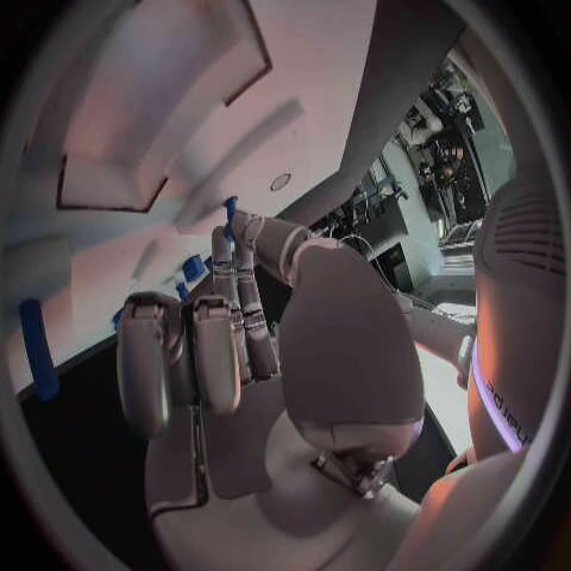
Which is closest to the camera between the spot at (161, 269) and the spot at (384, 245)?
spot at (161, 269)
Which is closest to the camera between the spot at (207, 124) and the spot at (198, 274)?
spot at (207, 124)
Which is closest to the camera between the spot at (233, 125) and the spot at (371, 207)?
spot at (233, 125)
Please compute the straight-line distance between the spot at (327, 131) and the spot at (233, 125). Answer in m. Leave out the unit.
0.090
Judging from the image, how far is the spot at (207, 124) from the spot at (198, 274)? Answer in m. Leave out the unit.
0.127
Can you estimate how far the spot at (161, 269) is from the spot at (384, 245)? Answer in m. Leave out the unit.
1.603
